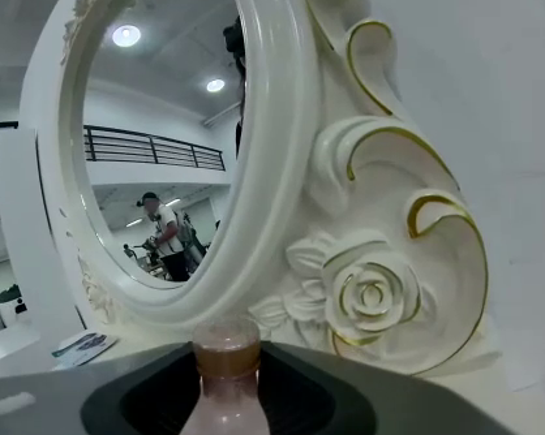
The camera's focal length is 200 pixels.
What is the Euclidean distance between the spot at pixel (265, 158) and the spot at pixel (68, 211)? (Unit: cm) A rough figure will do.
46 cm or so.
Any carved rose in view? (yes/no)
yes
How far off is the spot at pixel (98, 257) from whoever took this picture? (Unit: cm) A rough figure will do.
It's about 27 cm away.
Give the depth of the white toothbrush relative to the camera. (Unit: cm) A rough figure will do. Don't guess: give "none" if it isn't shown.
none
